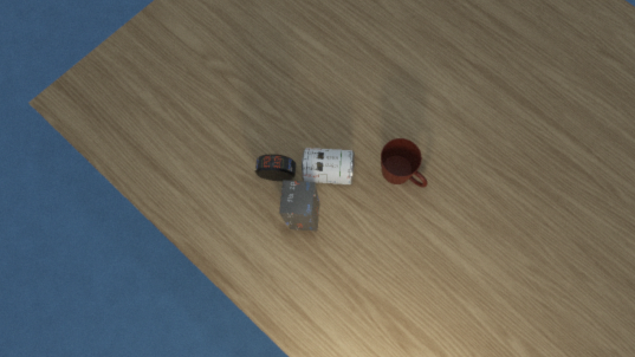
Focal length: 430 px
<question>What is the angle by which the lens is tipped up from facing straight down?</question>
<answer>18 deg</answer>
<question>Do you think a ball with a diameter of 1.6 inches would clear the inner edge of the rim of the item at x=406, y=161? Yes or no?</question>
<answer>yes</answer>
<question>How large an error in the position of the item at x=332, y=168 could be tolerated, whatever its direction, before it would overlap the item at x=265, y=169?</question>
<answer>0.6 inches</answer>
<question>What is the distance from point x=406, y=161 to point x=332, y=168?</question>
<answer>7.2 inches</answer>
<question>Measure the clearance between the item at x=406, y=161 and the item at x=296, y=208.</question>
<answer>5.7 inches</answer>
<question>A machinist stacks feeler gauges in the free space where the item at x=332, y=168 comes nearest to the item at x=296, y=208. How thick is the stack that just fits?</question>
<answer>1.5 inches</answer>
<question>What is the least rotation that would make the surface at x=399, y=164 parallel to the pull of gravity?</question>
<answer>89 deg</answer>
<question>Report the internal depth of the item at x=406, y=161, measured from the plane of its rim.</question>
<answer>3.1 inches</answer>
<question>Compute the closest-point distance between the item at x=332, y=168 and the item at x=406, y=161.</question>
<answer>2.2 inches</answer>
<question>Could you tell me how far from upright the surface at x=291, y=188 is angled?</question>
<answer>90 deg</answer>
